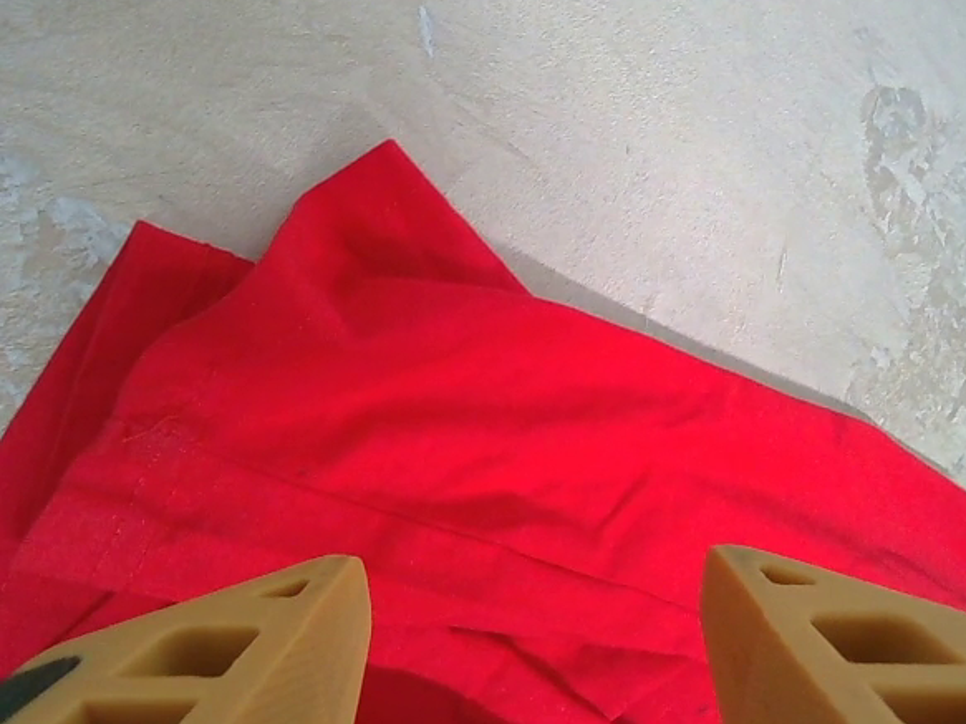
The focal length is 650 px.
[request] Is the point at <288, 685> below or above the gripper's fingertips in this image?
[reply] Below.
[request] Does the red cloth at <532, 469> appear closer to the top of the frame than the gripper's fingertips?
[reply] Yes.
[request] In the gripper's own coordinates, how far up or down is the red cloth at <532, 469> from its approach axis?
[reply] 4.4 centimeters down.
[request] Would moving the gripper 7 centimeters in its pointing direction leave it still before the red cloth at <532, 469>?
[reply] Yes.
